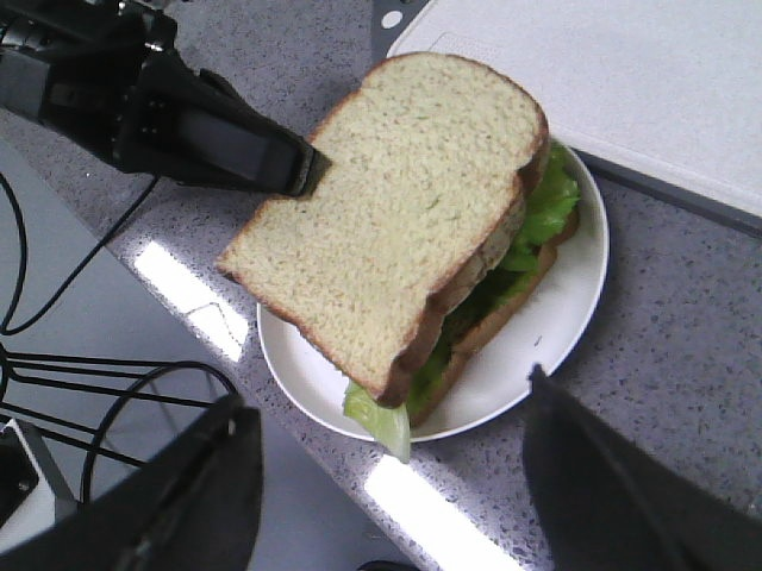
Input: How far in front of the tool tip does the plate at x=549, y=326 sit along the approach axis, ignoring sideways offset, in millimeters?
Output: 139 millimeters
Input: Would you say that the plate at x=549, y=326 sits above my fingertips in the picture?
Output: yes
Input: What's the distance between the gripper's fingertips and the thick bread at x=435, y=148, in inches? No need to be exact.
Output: 6 inches
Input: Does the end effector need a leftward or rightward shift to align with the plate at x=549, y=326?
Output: right
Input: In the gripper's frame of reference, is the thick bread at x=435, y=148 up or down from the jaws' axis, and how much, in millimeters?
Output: up: 33 millimeters
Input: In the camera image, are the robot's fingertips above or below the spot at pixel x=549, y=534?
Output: above
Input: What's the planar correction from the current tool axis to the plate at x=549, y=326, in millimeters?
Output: right: 73 millimeters and down: 44 millimeters
